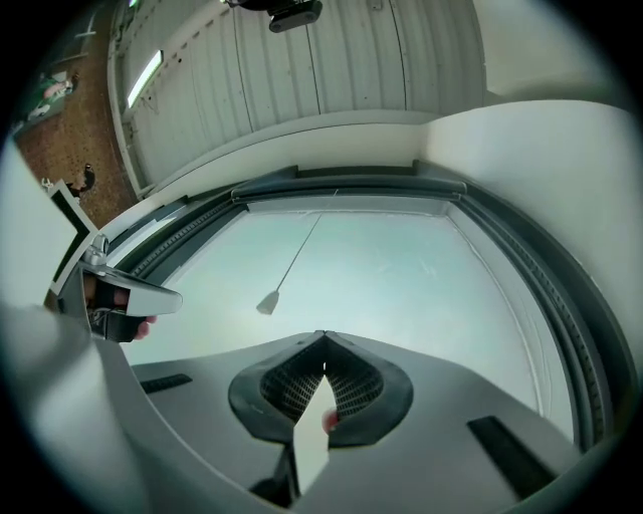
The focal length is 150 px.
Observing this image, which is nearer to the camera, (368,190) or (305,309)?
(305,309)

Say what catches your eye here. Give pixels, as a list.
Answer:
- long strip light (147, 71)

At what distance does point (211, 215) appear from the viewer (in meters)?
0.443

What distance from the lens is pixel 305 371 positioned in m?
0.082

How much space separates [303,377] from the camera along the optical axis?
80 mm

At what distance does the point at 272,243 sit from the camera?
37.7 centimetres

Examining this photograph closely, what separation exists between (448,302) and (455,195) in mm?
349

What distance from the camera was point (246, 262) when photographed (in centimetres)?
32.3

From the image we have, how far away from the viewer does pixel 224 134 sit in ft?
4.093

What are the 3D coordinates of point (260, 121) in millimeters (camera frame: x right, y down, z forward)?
(-617, -1335, 1128)

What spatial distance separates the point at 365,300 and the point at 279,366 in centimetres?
17.3

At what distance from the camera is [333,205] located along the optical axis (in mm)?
489

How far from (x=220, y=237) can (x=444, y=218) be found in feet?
2.383

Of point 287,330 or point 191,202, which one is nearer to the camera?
point 287,330

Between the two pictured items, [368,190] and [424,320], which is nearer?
[424,320]

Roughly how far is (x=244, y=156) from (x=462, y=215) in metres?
1.593

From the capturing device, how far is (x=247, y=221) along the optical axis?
1.730 feet

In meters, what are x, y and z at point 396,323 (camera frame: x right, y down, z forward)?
(0.095, 0.087, 0.179)
